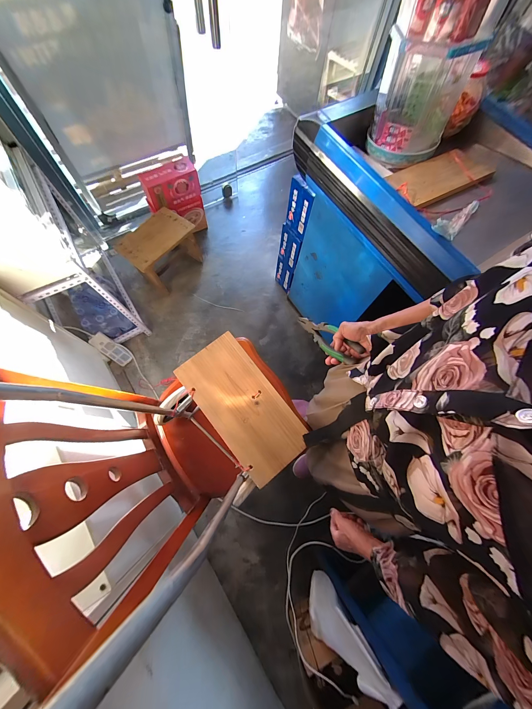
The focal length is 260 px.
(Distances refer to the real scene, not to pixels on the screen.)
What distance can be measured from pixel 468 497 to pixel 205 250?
1.601 metres

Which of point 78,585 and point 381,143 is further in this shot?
point 381,143

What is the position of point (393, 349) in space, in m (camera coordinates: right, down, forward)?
(0.180, -0.007, 0.359)

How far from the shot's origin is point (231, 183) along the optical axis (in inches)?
65.47

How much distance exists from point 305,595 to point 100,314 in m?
1.477

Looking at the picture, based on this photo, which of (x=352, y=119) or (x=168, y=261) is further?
(x=168, y=261)

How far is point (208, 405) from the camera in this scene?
63.1 cm

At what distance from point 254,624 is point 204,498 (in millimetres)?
724

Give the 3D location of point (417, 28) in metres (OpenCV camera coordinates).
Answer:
(0.337, -0.726, 0.568)

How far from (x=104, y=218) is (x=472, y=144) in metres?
1.730

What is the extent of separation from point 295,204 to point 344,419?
0.862 metres

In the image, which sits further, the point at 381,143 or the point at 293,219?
the point at 293,219

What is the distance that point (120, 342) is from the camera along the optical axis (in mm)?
1246

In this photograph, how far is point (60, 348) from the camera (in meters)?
1.136

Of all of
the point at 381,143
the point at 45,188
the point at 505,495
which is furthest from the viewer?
the point at 45,188

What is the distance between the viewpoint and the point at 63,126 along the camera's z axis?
1097 mm

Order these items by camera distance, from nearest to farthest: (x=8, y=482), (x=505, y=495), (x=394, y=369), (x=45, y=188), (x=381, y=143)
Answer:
(x=505, y=495) → (x=394, y=369) → (x=8, y=482) → (x=381, y=143) → (x=45, y=188)

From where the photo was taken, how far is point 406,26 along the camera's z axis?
59.4cm

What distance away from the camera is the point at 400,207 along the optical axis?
595 mm

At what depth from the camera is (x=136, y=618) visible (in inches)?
5.72

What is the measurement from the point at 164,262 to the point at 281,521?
1.447 meters

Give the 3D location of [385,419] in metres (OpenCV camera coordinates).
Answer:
(0.131, 0.071, 0.279)

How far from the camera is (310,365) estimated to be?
131.8cm
